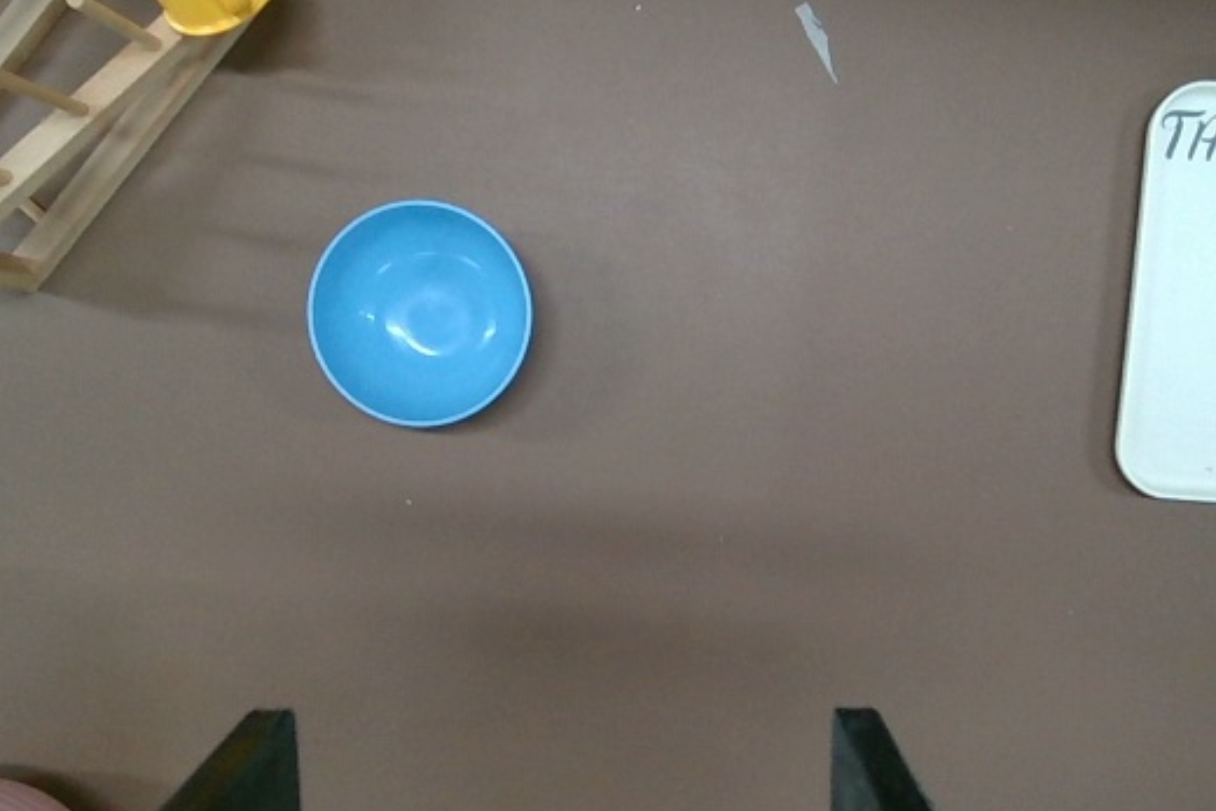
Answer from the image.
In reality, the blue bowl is 13.5 centimeters wide.
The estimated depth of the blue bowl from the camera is 57.7 centimeters.
